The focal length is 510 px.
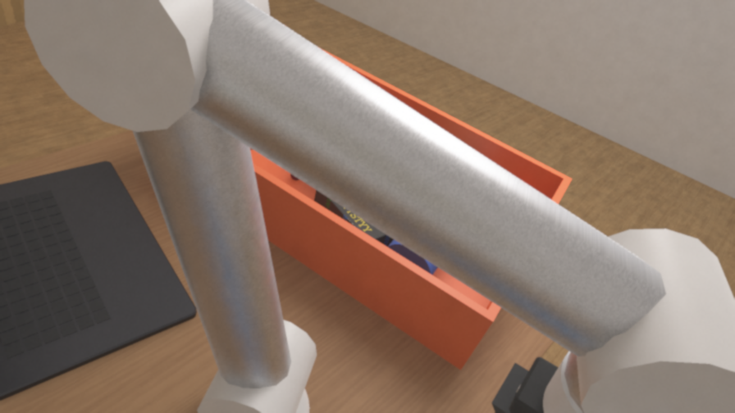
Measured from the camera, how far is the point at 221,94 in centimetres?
26.8

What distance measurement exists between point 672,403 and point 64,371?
2.002 feet

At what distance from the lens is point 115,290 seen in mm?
670

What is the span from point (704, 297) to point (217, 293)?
1.065ft

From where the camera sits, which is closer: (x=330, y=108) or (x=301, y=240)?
(x=330, y=108)

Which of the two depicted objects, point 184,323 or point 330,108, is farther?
point 184,323

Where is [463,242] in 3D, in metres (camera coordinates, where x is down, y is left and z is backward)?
(0.019, -0.052, -0.274)

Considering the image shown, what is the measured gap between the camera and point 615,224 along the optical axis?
2.659m

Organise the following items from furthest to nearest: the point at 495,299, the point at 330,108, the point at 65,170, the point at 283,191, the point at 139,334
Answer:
the point at 65,170 → the point at 283,191 → the point at 139,334 → the point at 495,299 → the point at 330,108

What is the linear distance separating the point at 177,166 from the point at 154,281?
1.419 ft

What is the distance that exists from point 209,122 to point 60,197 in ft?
1.932

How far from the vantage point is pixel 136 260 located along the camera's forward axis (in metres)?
0.712

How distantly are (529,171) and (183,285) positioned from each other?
626 mm

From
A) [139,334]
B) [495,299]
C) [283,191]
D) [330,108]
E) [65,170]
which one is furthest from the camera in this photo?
[65,170]

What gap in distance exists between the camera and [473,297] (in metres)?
0.809

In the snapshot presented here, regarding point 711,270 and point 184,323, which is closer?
point 711,270

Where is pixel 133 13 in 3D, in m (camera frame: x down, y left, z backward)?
(-0.091, 0.111, -0.239)

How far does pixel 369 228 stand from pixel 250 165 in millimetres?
417

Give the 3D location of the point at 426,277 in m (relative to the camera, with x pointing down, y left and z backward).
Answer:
(0.093, -0.077, -0.661)

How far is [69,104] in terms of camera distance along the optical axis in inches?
94.60

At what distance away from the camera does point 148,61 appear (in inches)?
10.02

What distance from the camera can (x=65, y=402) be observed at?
56.8cm

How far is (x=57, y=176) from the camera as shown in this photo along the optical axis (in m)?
0.793
